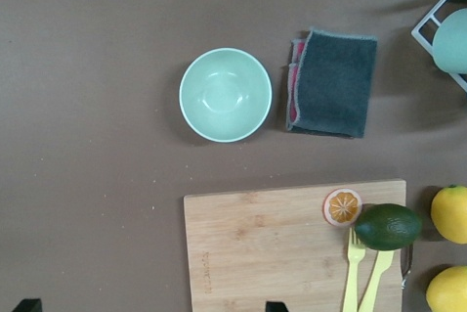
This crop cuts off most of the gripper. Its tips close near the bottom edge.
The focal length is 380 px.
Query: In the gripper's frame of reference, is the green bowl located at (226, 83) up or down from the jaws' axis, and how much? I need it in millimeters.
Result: up: 140
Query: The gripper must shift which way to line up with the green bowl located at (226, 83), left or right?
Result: right
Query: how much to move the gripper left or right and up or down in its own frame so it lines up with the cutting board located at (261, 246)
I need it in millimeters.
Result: right: 133, then down: 98
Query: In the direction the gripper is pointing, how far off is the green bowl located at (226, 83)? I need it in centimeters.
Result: 37.6
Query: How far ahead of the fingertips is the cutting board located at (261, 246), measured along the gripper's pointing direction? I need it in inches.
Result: 15.5
